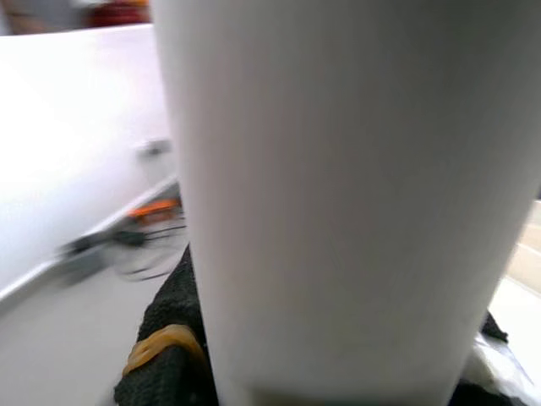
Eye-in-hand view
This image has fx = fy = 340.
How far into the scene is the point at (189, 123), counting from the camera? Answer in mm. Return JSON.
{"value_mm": 56}

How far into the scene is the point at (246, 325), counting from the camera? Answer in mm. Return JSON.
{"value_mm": 65}

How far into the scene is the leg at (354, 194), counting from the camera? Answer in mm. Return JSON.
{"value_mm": 45}

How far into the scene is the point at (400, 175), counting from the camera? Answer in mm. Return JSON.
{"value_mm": 44}

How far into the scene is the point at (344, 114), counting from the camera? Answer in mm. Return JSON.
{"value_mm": 43}

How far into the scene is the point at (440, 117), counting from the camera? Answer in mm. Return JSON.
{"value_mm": 44}

